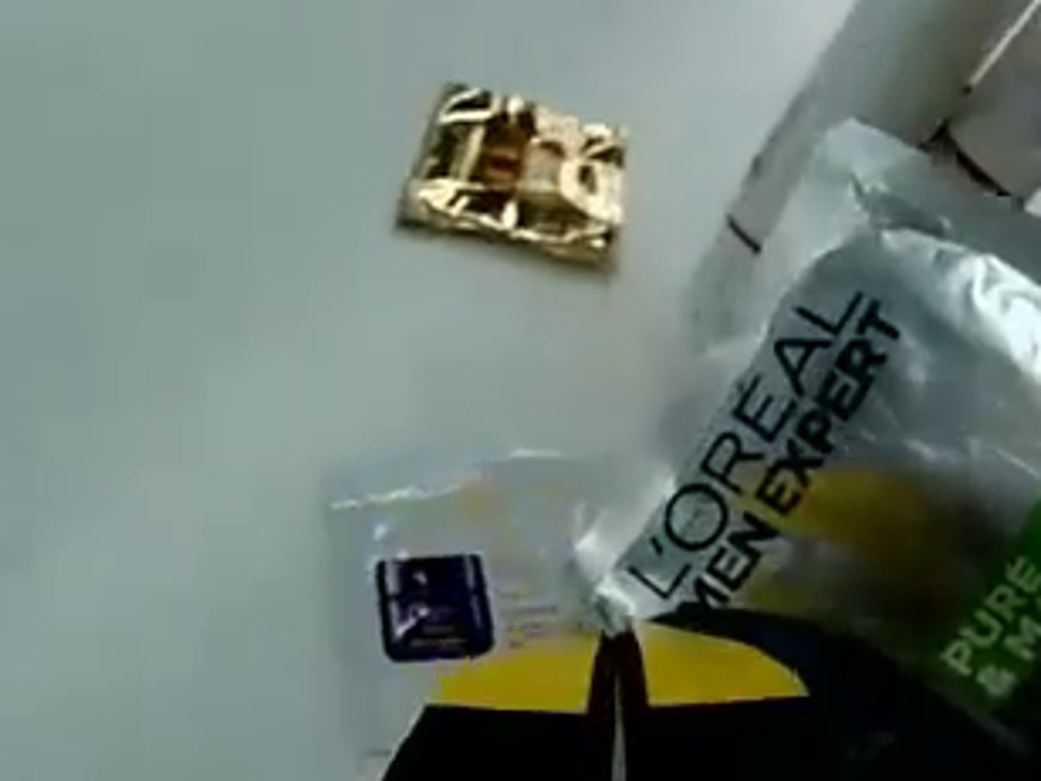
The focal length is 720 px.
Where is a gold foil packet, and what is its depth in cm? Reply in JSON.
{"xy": [512, 170], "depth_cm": 20.8}
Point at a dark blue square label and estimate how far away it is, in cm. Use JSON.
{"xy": [437, 617], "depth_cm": 13.5}
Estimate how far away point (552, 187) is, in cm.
20.9
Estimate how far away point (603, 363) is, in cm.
18.1
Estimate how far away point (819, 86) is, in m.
0.147
